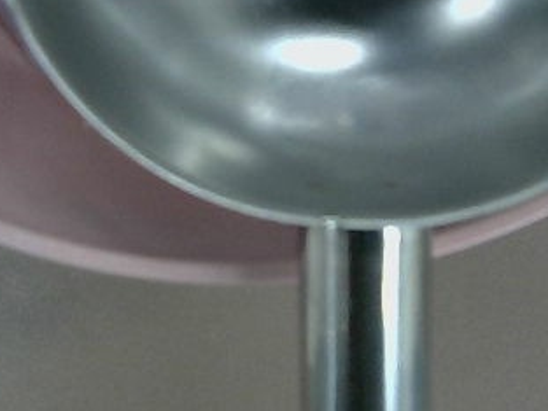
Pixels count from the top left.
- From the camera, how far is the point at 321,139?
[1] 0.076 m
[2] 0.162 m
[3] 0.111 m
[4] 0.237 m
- 3
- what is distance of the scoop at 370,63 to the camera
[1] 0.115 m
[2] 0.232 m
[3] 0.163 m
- 1
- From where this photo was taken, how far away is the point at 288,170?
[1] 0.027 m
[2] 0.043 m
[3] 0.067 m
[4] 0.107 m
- 4
